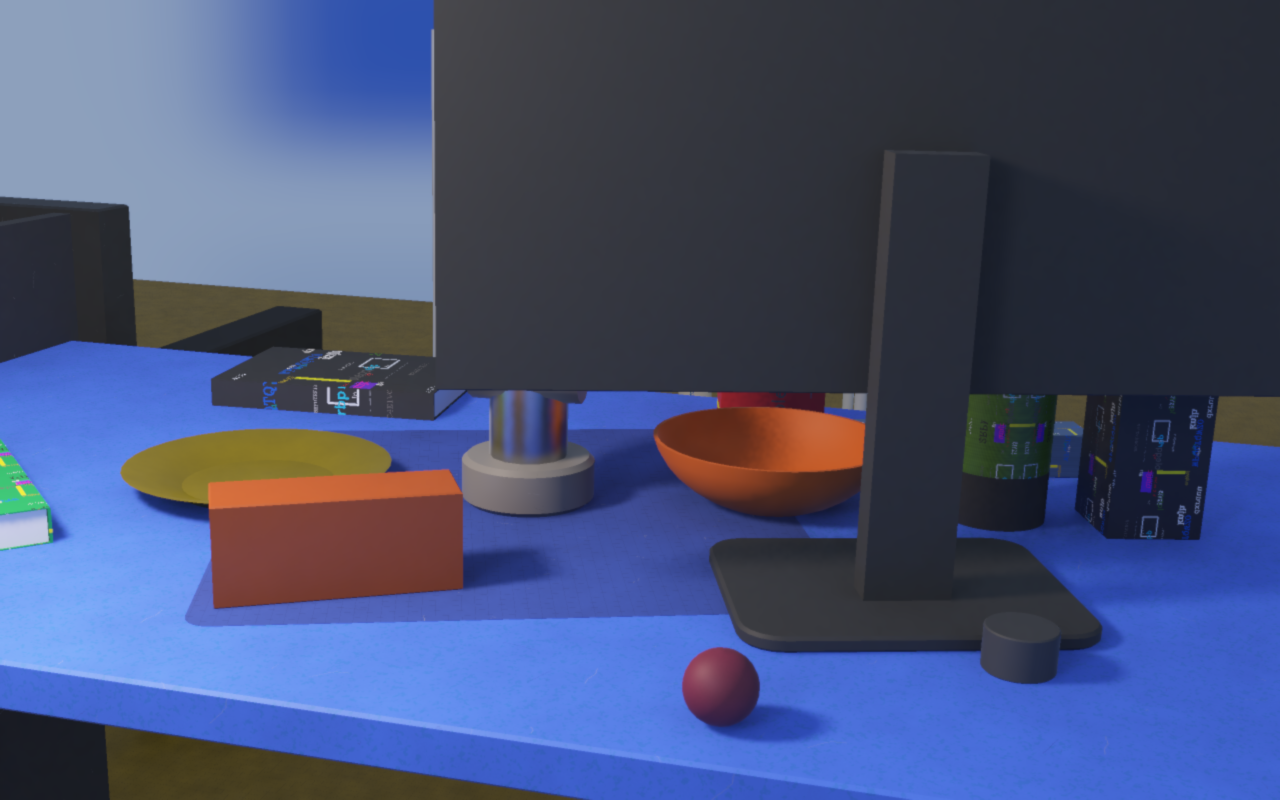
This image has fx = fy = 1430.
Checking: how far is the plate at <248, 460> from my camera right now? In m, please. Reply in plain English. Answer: Approximately 1.138 meters.
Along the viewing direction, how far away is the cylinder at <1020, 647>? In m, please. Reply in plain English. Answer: Its depth is about 0.784 meters.
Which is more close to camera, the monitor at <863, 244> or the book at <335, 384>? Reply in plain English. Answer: The monitor is nearer the lens.
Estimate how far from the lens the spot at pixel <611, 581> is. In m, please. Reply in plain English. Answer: Around 0.920 meters.
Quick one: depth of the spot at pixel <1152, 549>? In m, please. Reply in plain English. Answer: It's 1.010 meters away.
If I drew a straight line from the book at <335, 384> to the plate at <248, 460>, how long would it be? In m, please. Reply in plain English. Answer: That's roughly 0.179 meters.
